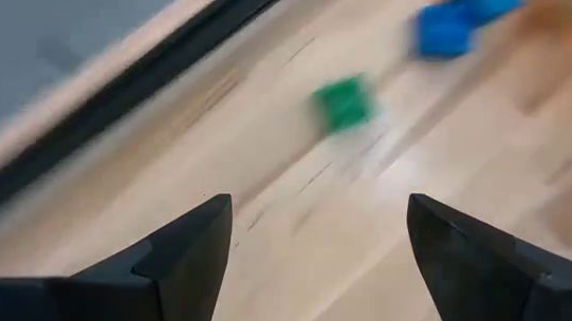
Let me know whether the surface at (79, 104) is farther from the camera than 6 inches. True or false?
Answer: true
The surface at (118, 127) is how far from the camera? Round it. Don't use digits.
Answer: nine inches
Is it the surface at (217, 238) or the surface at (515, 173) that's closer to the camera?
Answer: the surface at (217, 238)
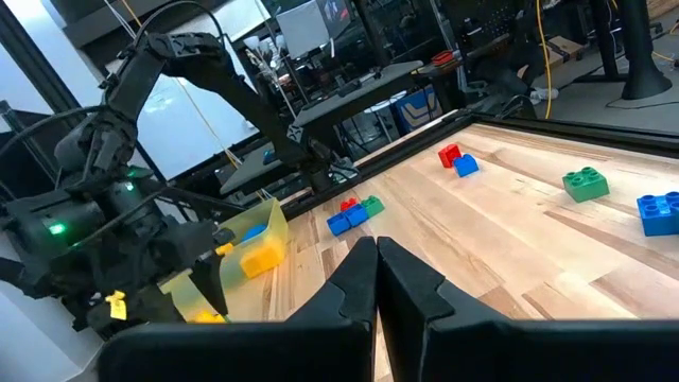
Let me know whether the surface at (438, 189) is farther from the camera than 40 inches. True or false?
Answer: false
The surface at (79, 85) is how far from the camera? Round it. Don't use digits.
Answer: one hundred twenty-one inches
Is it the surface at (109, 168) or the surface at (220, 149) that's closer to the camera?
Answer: the surface at (109, 168)
